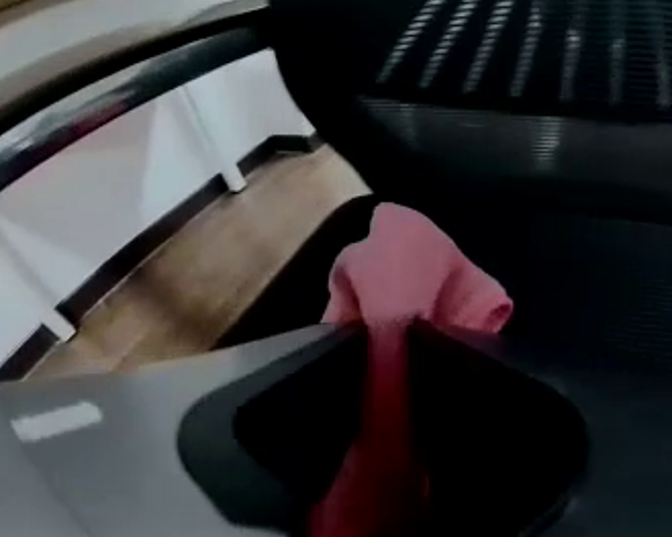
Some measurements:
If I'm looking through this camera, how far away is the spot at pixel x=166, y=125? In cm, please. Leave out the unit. 111.7
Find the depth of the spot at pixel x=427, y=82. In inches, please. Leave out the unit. 6.9
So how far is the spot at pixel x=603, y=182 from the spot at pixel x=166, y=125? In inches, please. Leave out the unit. 54.9
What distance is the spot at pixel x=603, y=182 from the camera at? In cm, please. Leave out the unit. 17.2
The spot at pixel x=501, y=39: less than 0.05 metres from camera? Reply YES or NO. NO
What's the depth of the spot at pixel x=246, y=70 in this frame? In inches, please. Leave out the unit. 50.2
